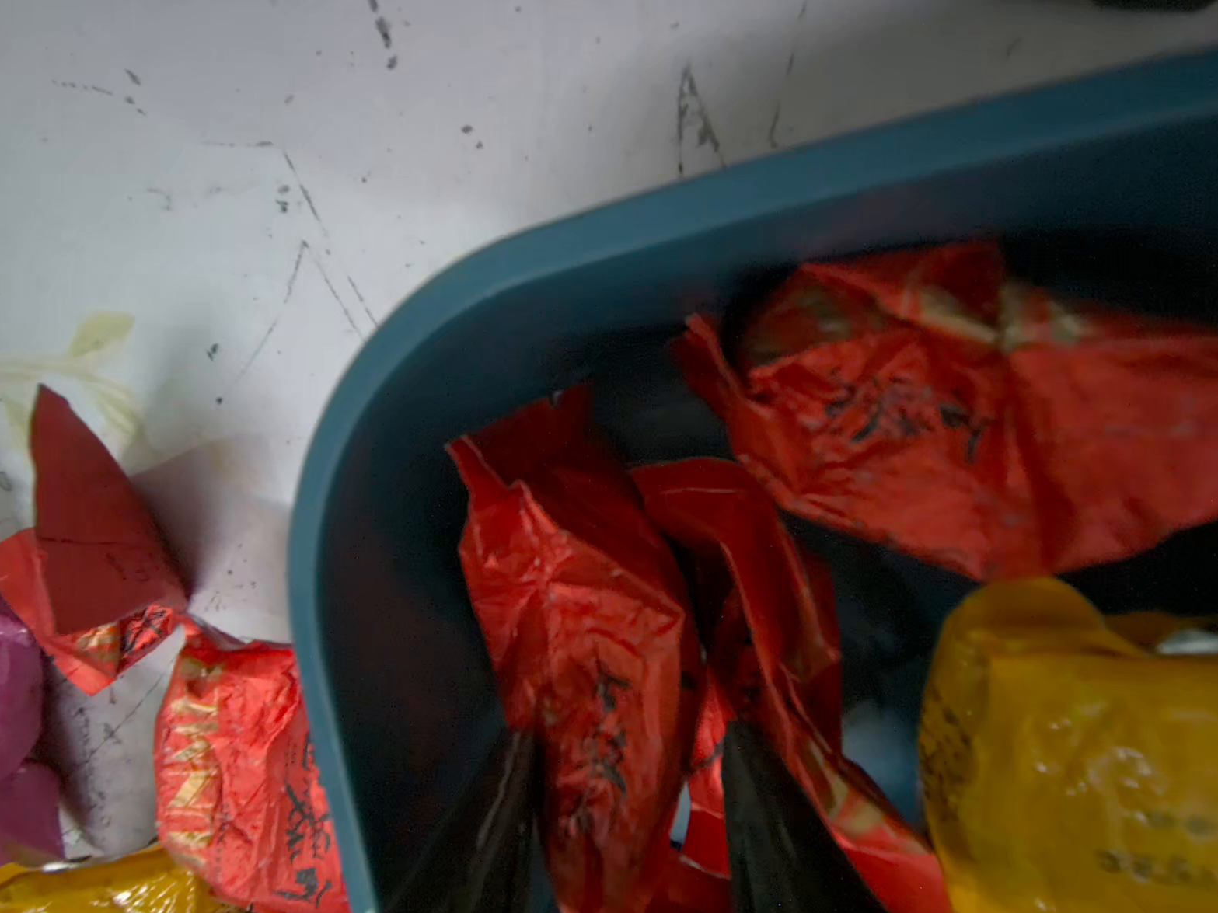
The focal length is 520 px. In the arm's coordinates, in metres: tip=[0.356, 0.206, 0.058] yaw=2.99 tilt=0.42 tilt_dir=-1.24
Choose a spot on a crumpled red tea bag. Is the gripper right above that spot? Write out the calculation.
Crumpled red tea bag: pixel (596, 615)
Spot straight below the gripper: (628, 754)
Error right in the image ≈ -0.004 m
Error up in the image ≈ 0.027 m
Image right, in the arm's axes = (cos(yaw), sin(yaw)) = (cos(2.99), sin(2.99)) = (-0.989, 0.151)
Image up, in the arm's axes = (-sin(yaw), cos(yaw)) = (-0.151, -0.989)
Move = error right * image right + error up * image up = -0.004 * (-0.989, 0.151) + 0.027 * (-0.151, -0.989) = (0.000, -0.027) m
Target = tip + move = (0.356, 0.206) + (0.000, -0.027) = (0.356, 0.179) m
Distance to move = sqrt(0.000^2 + (-0.027)^2) = 0.027 m
Lined up (within 0.02 m)? 0.027 >= 0.02, so no
